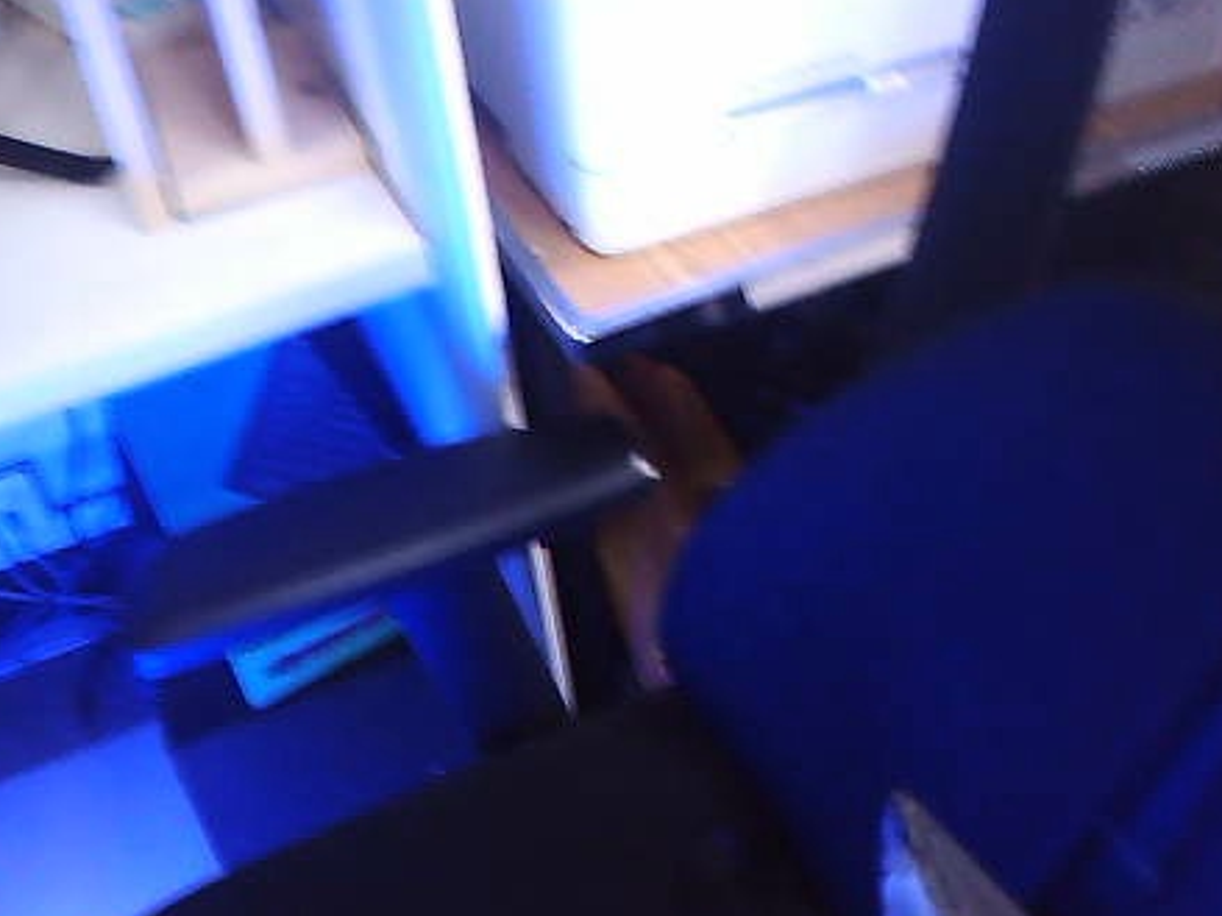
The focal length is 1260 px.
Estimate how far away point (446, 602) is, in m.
0.66
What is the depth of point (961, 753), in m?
0.49
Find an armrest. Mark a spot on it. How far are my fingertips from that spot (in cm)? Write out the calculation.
Where the fingertips would meet: at (432, 814), depth ≈ 9.6 cm
Armrest: at (327, 547), depth ≈ 59.7 cm
Ahead = object depth - fingertip depth = 59.7 - 9.6 = 50.1 cm
Right of the fingertips ≈ -9.6 cm
Down from the fingertips ≈ 6.9 cm
Distance = √(ahead² + right² + down²) = √(50.1² + (-9.6)² + 6.9²) = 51.5 cm
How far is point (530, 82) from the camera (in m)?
0.69
